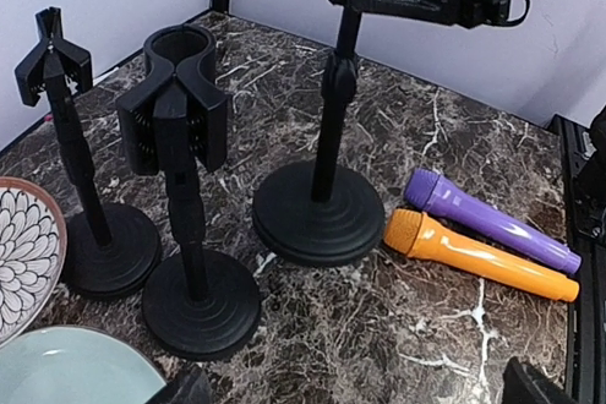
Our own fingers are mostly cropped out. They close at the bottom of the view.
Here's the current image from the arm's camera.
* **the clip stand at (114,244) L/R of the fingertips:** left
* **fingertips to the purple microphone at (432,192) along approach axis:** 34 cm
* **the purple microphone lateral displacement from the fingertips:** right: 9 cm
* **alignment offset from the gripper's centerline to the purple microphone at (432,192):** right: 9 cm / down: 12 cm
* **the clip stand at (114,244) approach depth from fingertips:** 23 cm
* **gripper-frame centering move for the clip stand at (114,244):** left: 22 cm / down: 12 cm
